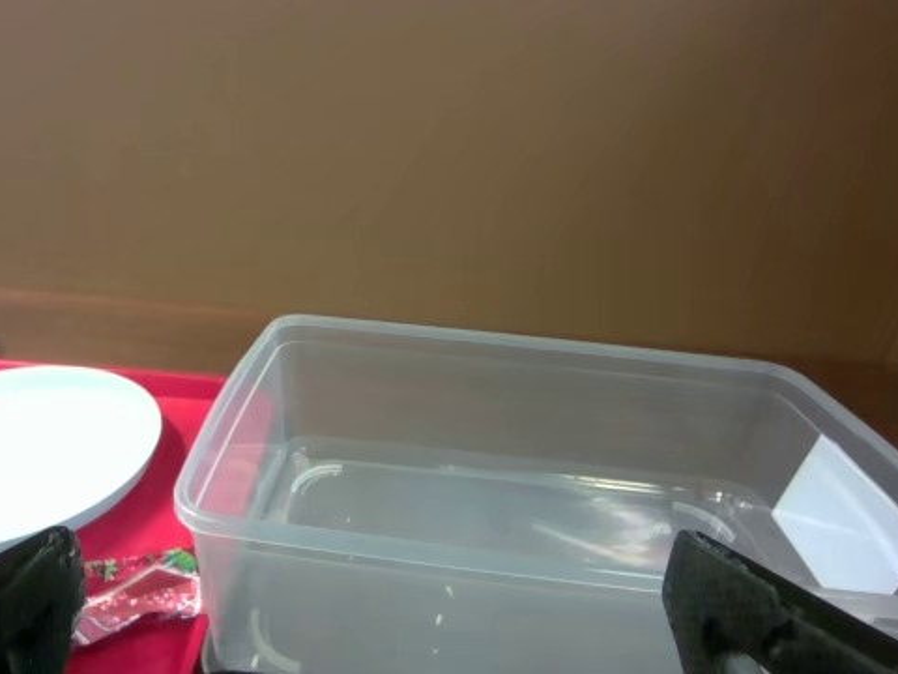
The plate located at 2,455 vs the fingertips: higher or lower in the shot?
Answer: higher
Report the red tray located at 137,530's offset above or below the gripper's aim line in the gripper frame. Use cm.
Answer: 16.9 cm down
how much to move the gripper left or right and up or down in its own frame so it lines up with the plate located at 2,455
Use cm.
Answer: 23.7 cm to the left, 15.7 cm down
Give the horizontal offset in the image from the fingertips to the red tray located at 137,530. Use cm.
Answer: 13.4 cm to the left
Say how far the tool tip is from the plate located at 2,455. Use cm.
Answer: 37.3 cm
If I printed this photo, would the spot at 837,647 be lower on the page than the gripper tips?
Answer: yes
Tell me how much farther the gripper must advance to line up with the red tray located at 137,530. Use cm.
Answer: 19.0 cm
